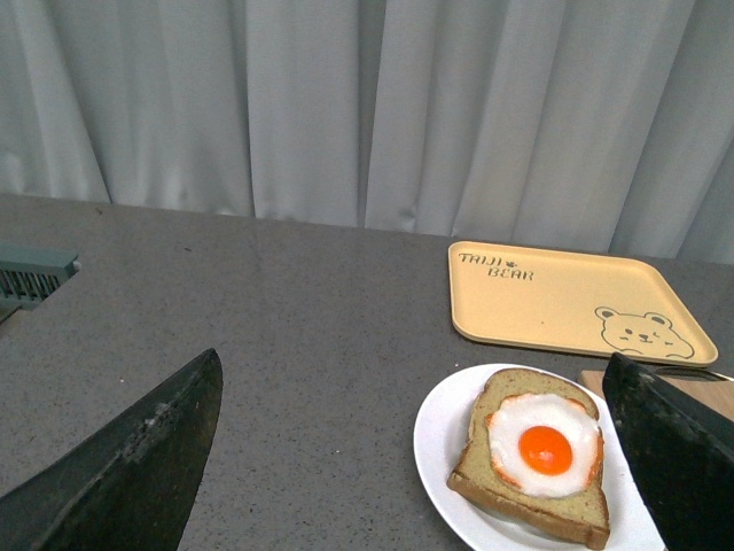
Input: Depth estimate for the plate at column 443, row 458, please.
(A) 9 inches
(B) 15 inches
(C) 23 inches
Output: (B)
Input: Depth estimate for the spot at pixel column 244, row 242, please.
(A) 13 inches
(B) 27 inches
Output: (B)
Input: Depth estimate for the spot at pixel column 732, row 433, please.
(A) 3 inches
(B) 2 inches
(C) 5 inches
Output: (A)
Input: Depth estimate for the spot at pixel column 473, row 326, please.
(A) 22 inches
(B) 13 inches
(C) 8 inches
(D) 37 inches
Output: (A)
Input: Depth estimate for the spot at pixel column 141, row 243, please.
(A) 13 inches
(B) 27 inches
Output: (B)
Input: Depth estimate for the spot at pixel column 564, row 165, please.
(A) 6 inches
(B) 26 inches
(C) 13 inches
Output: (B)
Input: Of the two, the spot at pixel column 410, row 450 and the spot at pixel column 460, row 155, which one is farther back?
(A) the spot at pixel column 410, row 450
(B) the spot at pixel column 460, row 155
Output: (B)
Input: How far is the spot at pixel column 732, row 433 to the plate at column 443, row 458?
(A) 13 inches
(B) 9 inches
Output: (A)
